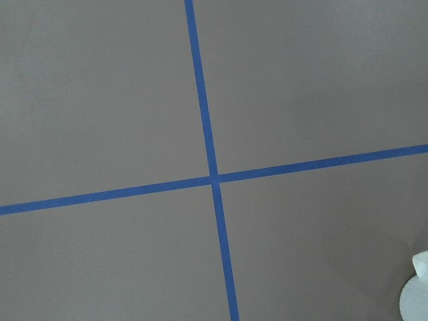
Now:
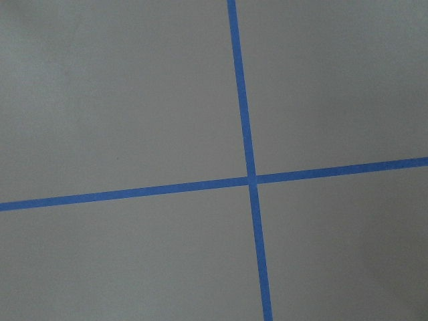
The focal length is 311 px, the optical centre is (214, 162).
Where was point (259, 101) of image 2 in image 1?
[219, 101]
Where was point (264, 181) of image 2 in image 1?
[226, 180]
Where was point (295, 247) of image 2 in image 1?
[259, 244]
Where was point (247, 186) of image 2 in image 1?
[209, 186]
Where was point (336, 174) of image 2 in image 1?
[295, 170]
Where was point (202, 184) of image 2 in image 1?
[165, 185]
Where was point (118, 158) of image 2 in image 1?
[77, 162]
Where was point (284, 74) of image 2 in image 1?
[243, 74]
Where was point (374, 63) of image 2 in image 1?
[328, 63]
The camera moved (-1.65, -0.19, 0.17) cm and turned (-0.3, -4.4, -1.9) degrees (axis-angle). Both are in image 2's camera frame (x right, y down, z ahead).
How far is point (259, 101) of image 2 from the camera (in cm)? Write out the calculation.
In image 1: (219, 101)
Lens distortion: small
Corrected for the turn = (219, 101) rotated by (0.3, 4.4, 1.9) degrees = (245, 100)
Disparity in x = 245 − 259 = -14 px
Pixels from centre = 245 − 214 = 31 px
Depth = (focal length × move right − pixels from centre × move ahead) / disparity = (311 × (-1.65) − 31 × 0.17) / (-14) = (-513.15 − 5.27) / (-14) = -518.42 / (-14) = 37.0 cm
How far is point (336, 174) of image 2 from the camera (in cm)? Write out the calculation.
In image 1: (295, 170)
Lens distortion: small
Corrected for the turn = (295, 170) rotated by (0.3, 4.4, 1.9) degrees = (321, 172)
Disparity in x = 321 − 336 = -15 px
Pixels from centre = 321 − 214 = 107 px
Depth = (focal length × move right − pixels from centre × move ahead) / disparity = (311 × (-1.65) − 107 × 0.17) / (-15) = (-513.15 − 18.19) / (-15) = -531.34 / (-15) = 35.4 cm
